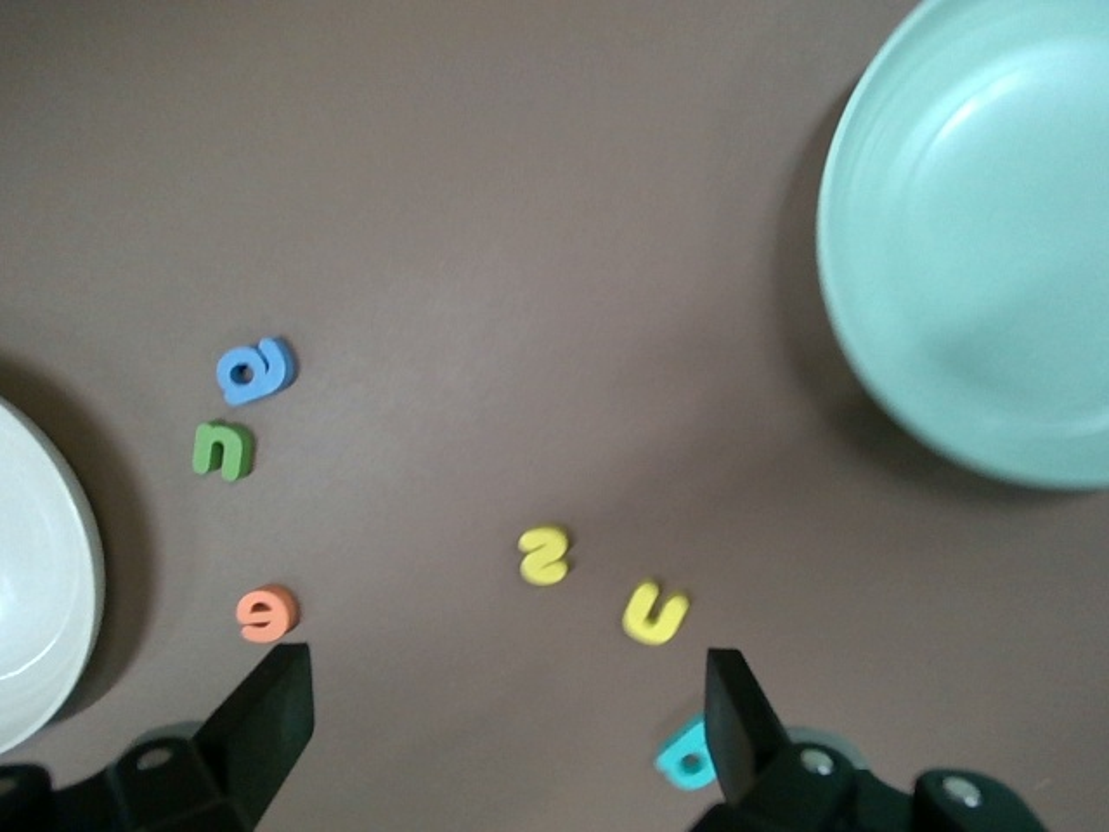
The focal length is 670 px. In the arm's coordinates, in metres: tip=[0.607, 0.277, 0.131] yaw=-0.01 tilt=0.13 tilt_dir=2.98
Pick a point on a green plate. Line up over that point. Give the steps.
Green plate: at (988, 260)
Going straight down, the gripper lands at: (570, 522)
Offset right in the picture ~ 0.169 m
Offset up in the picture ~ 0.109 m
Picture right, in the arm's axes = (cos(yaw), sin(yaw)) = (cos(-0.01), sin(-0.01)) = (1.000, -0.010)
Picture up, in the arm's axes = (-sin(yaw), cos(yaw)) = (0.010, 1.000)
Move = offset right * picture right + offset up * picture up = 0.169 * (1.000, -0.010) + 0.109 * (0.010, 1.000) = (0.170, 0.107) m
Target = tip + move = (0.607, 0.277) + (0.170, 0.107) = (0.777, 0.384) m
Distance to move = sqrt(0.170**2 + 0.107**2) = 0.201 m
Lined up already (within 0.02 m)? 0.201 >= 0.02, so no
